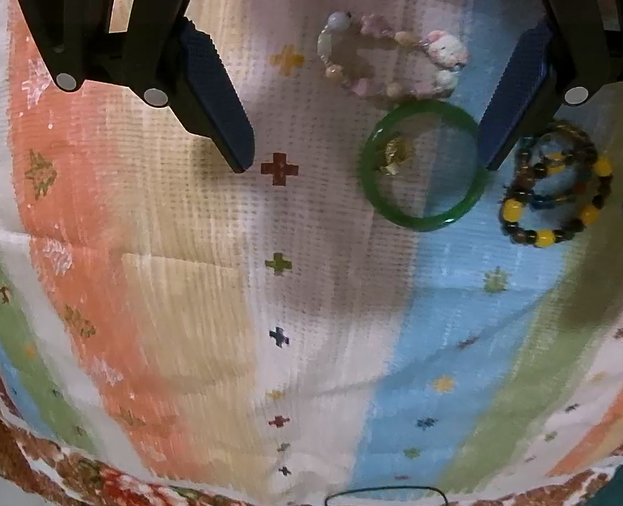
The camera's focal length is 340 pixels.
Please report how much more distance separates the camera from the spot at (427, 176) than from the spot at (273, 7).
0.041 m
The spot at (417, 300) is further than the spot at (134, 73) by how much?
0.144 m
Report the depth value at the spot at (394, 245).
0.197 m
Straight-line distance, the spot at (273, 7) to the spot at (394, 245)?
0.149 m
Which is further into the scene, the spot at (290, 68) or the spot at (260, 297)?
the spot at (260, 297)
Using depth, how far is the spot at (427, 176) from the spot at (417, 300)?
0.082 m
